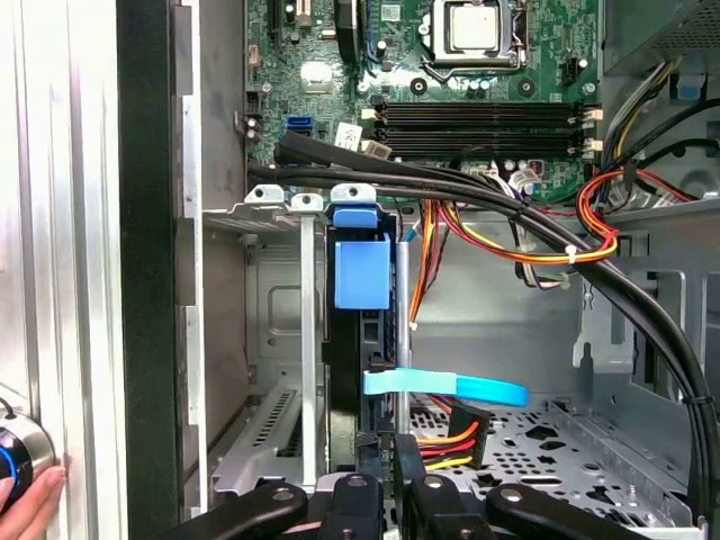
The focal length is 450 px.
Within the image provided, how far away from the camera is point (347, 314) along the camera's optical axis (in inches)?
6.92

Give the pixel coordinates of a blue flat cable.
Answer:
[444,388]

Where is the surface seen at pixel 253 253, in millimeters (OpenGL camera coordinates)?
(-78, 16, -325)

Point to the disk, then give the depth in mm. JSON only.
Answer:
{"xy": [362, 372], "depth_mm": 178}

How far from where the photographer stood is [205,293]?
0.776ft

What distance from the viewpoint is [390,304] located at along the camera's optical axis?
0.591ft

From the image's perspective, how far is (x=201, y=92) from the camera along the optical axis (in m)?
0.228

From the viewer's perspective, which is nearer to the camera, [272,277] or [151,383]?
[151,383]

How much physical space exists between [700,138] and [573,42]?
0.115 m

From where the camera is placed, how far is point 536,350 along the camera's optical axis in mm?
331

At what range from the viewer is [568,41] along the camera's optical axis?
0.308 meters

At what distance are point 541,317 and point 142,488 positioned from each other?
279 mm

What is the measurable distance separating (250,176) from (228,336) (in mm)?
112

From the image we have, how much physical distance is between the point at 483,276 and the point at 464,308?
2.8cm

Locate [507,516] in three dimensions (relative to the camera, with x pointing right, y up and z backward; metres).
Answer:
(0.033, -0.053, -0.097)

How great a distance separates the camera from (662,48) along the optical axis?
278 millimetres

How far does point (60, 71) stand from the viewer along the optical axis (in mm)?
325

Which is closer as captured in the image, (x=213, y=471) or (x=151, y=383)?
(x=151, y=383)

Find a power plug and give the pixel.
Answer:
(452, 432)

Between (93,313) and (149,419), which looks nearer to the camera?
(149,419)
